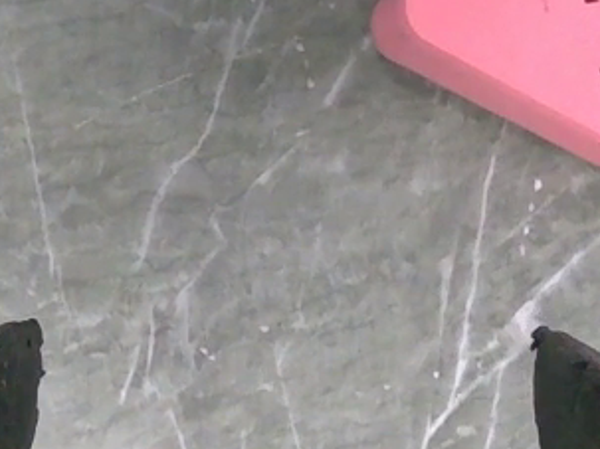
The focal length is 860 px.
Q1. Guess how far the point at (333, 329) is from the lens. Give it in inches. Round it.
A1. That's 14 inches.

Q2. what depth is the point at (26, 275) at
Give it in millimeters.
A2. Roughly 345 millimeters.

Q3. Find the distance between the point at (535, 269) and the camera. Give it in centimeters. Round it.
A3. 38 centimeters, roughly.

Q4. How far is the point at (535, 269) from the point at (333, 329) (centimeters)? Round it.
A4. approx 10 centimeters

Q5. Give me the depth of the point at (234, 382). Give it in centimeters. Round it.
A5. Close to 36 centimeters.

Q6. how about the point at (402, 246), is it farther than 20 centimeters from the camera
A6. yes

